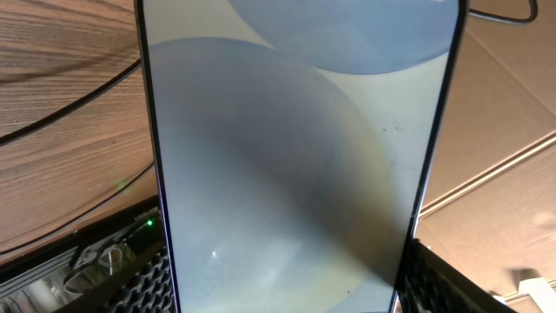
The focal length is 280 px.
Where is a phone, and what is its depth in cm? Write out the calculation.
Pixel: (298, 85)
Endpoints: (155, 156), (432, 156)
Apparent size = 432 - 155 = 277 px
True size ≈ 7.3 cm
Depth = focal length * true size / apparent size = 280 * 7.3 / 277 = 7.4 cm
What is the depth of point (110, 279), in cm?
6.7
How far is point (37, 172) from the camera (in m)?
0.231
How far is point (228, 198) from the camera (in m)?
0.078
